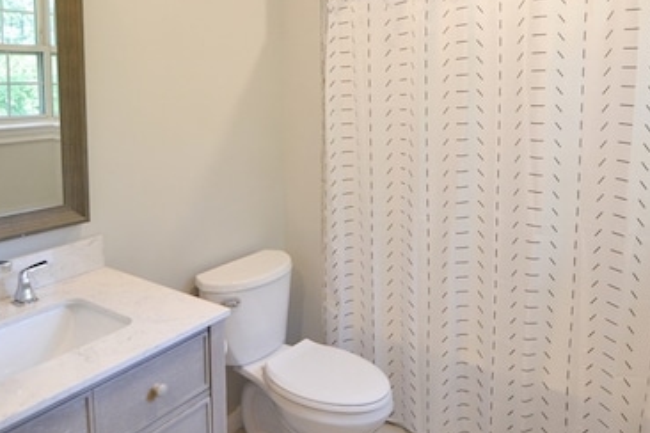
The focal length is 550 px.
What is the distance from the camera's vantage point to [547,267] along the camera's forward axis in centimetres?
195

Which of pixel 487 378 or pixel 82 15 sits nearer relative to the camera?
pixel 82 15

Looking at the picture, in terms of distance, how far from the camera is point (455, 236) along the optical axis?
2.12 metres

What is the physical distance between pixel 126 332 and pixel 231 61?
3.81ft

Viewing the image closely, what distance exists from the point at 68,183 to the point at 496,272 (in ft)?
4.93

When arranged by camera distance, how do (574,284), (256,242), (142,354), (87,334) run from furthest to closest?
(256,242) → (574,284) → (87,334) → (142,354)

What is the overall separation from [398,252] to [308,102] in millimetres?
759

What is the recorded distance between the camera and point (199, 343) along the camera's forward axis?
1.53 m

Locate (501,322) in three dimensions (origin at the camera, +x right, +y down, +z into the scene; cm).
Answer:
(67, 39, 210)

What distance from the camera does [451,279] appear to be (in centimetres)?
218

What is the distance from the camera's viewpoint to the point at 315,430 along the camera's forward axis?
1.92m

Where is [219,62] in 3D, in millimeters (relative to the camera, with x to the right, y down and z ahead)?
(-411, -604, 2100)

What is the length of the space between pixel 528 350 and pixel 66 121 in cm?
177

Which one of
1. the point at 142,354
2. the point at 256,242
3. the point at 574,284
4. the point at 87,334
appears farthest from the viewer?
the point at 256,242

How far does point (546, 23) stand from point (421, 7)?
47 centimetres

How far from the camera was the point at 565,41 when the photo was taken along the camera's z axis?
1746 millimetres

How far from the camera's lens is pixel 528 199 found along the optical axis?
1.93m

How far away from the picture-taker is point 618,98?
170 cm

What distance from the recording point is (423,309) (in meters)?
2.28

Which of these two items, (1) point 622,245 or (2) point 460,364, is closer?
(1) point 622,245

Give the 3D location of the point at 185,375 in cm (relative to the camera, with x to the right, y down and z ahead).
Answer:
(-36, 41, 151)

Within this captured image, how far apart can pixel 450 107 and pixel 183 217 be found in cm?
108

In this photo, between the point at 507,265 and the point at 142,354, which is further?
the point at 507,265
